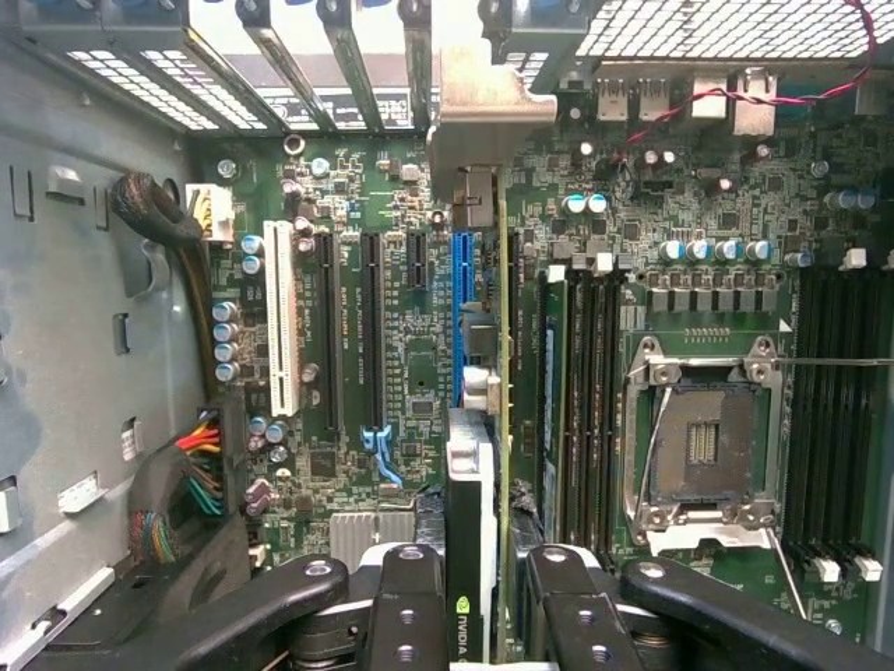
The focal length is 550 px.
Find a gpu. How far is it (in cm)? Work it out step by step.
Position in the image: (472, 559)
Opposite edges: (446, 534), (496, 534)
Apparent span = 496 − 446 = 50 px
Real span ≈ 1.2 cm
Distance from the camera = focal length × real span / apparent span = 550 × 1.2 / 50 = 13.2 cm
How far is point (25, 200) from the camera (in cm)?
14.9
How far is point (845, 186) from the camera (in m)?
0.25
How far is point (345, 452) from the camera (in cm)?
26.1
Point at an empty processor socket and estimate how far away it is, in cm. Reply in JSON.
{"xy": [704, 446], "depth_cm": 26.4}
